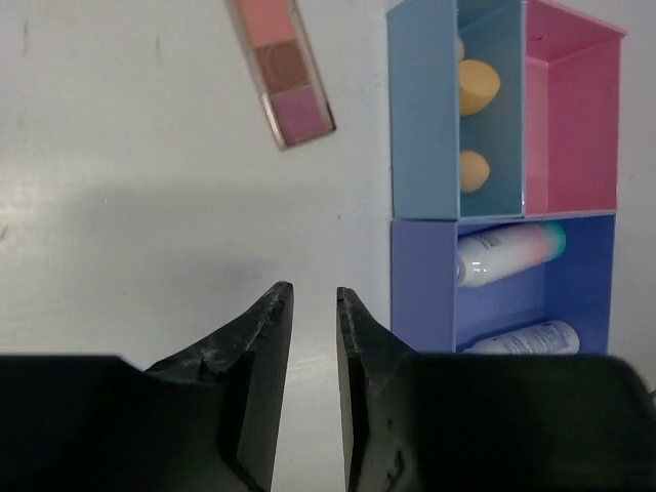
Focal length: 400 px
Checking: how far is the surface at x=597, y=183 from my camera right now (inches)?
16 in
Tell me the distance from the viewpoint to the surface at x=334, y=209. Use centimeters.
31 cm
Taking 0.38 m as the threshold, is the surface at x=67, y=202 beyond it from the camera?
no
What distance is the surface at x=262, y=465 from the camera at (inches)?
4 in
